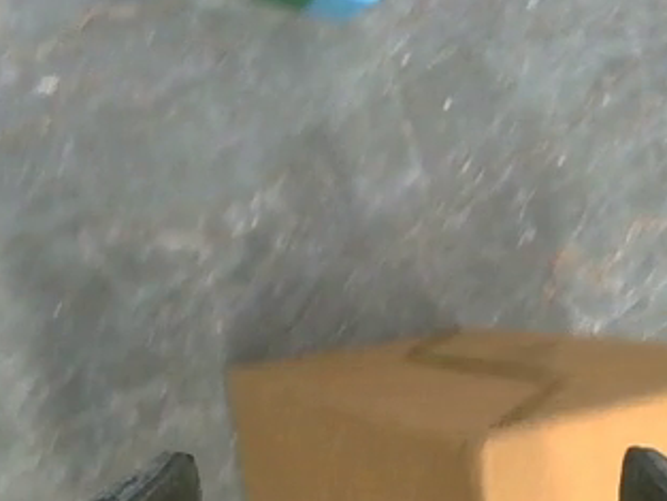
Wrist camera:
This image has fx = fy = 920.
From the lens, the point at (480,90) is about 0.409 m away.
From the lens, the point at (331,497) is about 0.266 m away.
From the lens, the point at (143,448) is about 0.347 m away.
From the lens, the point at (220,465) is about 0.357 m away.
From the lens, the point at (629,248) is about 0.438 m away.
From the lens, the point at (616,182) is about 0.436 m away.
